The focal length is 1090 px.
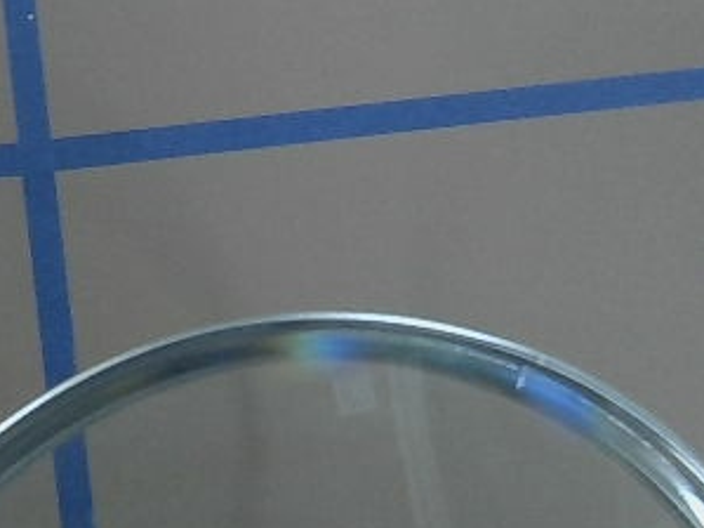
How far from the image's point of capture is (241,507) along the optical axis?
12.14 inches

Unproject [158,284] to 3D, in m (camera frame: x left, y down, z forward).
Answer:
(0.059, 0.006, 0.328)

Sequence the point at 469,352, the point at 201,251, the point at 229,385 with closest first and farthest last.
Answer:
the point at 469,352, the point at 229,385, the point at 201,251

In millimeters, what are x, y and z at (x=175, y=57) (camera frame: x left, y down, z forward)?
(54, -63, 334)

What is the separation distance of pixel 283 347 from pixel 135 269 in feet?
0.425

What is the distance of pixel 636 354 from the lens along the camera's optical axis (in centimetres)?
34.3

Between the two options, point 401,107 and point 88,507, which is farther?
point 401,107

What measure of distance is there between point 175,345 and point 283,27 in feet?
0.518

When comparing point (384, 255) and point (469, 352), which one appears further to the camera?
point (384, 255)

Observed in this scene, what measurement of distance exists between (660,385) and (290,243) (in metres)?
0.122

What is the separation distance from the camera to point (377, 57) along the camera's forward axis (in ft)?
1.120

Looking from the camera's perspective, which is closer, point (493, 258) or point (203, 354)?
point (203, 354)

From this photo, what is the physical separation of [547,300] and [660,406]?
4.7 cm

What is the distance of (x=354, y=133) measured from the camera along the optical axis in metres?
0.339

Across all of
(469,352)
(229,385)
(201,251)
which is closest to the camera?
(469,352)

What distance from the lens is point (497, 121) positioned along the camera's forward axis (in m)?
0.344

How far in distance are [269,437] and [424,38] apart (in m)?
0.132

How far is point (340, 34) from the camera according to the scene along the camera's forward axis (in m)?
0.341

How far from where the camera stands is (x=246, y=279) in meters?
0.331

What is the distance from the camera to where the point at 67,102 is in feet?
1.080

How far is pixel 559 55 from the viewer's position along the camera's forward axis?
0.348 metres

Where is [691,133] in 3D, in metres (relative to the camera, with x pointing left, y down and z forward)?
(-0.106, -0.041, 0.351)

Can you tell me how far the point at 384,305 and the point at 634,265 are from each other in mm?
79
